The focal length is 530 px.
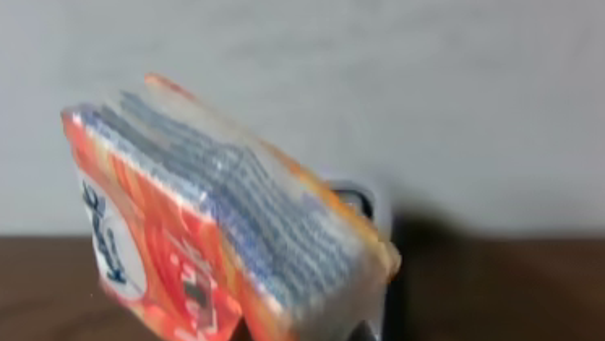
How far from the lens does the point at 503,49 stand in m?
0.245

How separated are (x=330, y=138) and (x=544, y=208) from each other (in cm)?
12.7

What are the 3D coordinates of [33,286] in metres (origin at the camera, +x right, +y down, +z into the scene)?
(-0.221, 0.095, 0.427)

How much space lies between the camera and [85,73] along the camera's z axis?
32.8cm

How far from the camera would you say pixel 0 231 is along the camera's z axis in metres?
0.482

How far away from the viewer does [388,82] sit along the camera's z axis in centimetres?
27.3

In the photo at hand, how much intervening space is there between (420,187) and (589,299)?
106mm

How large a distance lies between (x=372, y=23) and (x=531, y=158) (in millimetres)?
110

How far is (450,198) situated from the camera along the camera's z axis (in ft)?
1.018

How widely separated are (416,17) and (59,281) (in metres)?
0.346

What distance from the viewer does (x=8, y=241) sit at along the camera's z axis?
495 mm

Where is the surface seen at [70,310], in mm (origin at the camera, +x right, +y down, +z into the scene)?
(-173, 104, 389)

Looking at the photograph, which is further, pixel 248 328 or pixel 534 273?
pixel 534 273

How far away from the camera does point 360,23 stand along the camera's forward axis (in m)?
0.258

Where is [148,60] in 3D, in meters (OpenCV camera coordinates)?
(-0.091, -0.065, 0.309)

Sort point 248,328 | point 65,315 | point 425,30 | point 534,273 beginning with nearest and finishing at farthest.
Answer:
point 248,328, point 425,30, point 534,273, point 65,315

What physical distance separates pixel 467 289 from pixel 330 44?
6.37 inches

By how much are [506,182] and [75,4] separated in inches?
10.38

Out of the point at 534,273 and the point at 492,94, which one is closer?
the point at 492,94

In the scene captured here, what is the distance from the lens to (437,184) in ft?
1.003

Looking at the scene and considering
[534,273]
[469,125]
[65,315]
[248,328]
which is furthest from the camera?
[65,315]

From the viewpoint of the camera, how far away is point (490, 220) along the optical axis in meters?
0.312
